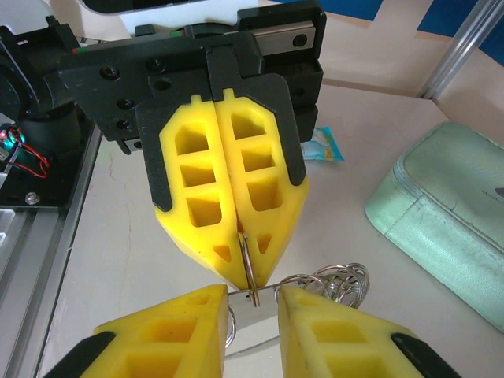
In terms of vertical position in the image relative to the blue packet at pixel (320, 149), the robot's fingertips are further down.
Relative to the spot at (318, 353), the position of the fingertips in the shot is higher.
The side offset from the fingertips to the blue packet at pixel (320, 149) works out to 0.10 m to the right.
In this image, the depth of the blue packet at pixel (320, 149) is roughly 0.48 m.
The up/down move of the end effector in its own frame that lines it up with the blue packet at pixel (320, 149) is 0.09 m down.
